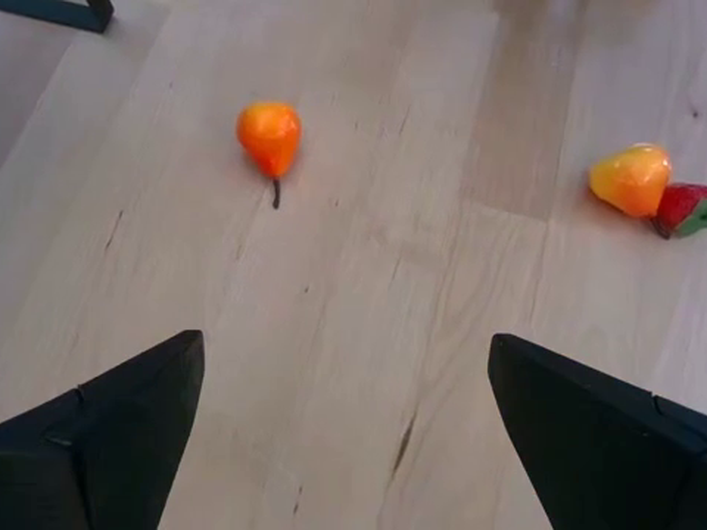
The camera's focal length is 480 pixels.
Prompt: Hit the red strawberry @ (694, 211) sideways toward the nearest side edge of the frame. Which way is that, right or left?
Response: right

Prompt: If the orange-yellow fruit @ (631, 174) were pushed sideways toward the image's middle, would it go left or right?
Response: left

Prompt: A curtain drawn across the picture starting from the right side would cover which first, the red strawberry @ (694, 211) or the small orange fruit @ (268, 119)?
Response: the red strawberry

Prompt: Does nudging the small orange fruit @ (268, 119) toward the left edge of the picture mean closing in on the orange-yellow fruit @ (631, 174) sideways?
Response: no

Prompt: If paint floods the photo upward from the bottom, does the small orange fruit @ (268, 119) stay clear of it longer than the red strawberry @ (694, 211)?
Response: yes

